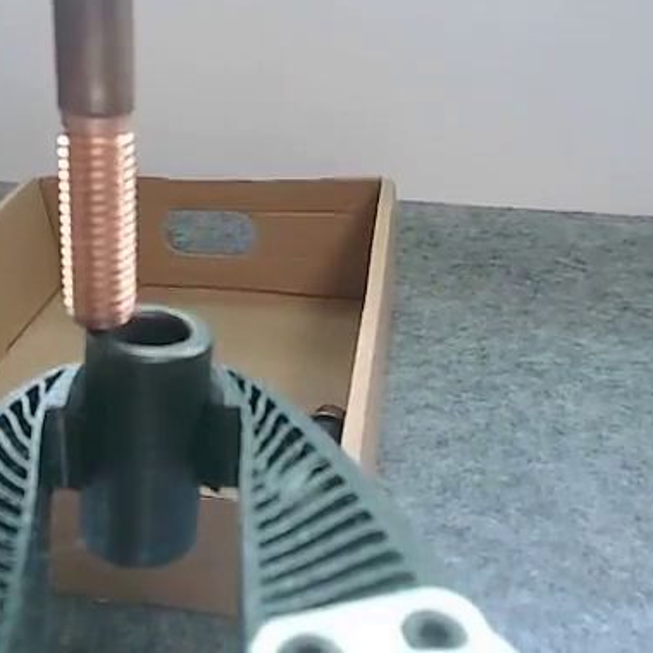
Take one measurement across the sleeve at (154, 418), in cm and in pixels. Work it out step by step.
Physical size: about 4.0 cm
Edge pixels: (133, 567), (170, 311)
Size in the image = sqrt((170 - 133)^2 + (567 - 311)^2) = 259 px
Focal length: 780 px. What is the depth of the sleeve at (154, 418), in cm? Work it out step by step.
Distance = focal length * physical size / size in the image = 780 * 4.0 / 259 = 12.0 cm
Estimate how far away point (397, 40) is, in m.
0.42
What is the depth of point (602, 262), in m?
0.40
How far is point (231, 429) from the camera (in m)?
0.11
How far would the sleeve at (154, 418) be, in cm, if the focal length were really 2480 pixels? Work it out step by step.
Distance = focal length * physical size / size in the image = 2480 * 4.0 / 259 = 38.3 cm
